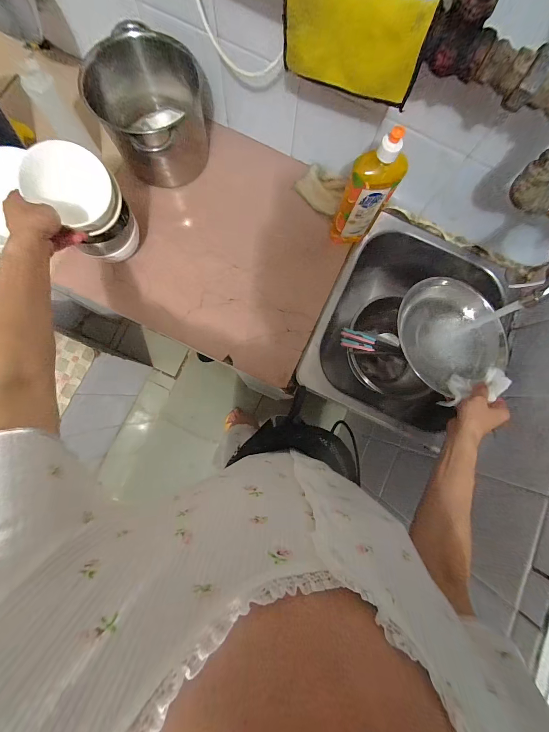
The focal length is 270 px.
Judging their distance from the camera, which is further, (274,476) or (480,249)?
(480,249)

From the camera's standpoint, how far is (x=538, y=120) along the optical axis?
34.8cm

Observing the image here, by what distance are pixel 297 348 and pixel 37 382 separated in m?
0.384

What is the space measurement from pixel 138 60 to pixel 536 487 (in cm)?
89.3

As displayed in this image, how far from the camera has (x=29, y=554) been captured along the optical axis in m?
0.151

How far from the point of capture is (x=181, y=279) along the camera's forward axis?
0.539m

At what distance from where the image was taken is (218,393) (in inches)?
50.64

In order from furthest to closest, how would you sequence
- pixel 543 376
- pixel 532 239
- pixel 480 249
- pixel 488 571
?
1. pixel 480 249
2. pixel 532 239
3. pixel 543 376
4. pixel 488 571

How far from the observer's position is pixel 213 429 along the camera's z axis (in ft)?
4.240

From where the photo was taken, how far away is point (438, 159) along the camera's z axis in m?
0.448

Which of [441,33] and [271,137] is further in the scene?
[271,137]

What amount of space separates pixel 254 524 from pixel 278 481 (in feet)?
0.263

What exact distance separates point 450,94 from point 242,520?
584 millimetres

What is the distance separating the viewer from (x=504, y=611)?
0.350m

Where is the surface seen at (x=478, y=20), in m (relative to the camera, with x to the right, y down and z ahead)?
(0.195, -0.331, 0.260)

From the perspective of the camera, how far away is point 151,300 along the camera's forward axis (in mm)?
528

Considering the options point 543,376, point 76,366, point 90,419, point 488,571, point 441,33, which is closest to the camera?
point 441,33

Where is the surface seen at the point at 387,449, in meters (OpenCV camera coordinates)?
(0.315, 0.232, 0.758)

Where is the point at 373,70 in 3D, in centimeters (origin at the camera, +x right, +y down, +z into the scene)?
(11.6, -34.8, 32.0)

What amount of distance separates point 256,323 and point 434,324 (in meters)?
0.327

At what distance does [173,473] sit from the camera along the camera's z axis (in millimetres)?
1261

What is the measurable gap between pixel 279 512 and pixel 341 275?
18.34 inches

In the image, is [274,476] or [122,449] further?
[122,449]
